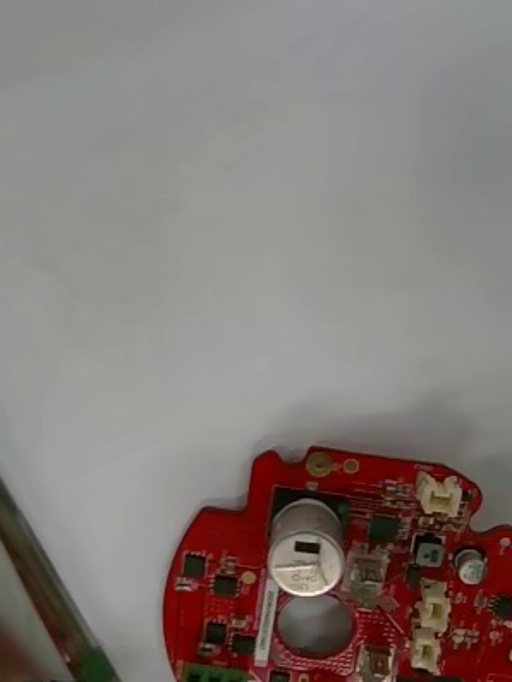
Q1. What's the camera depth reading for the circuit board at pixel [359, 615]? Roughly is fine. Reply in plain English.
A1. It's about 6 inches away.

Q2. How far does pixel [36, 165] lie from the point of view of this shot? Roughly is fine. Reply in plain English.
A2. 5 inches or so.

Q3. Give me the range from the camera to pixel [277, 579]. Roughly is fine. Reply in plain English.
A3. Pixel [277, 579] sits about 5 inches away.

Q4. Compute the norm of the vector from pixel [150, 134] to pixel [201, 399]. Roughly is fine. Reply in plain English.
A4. Around 2 inches, point to point.

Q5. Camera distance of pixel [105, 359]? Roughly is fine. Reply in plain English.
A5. The camera is 6 inches from pixel [105, 359].

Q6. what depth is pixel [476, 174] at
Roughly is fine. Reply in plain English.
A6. Close to 6 inches.

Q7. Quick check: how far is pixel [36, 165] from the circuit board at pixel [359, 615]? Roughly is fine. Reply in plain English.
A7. Straight line: 5 inches.

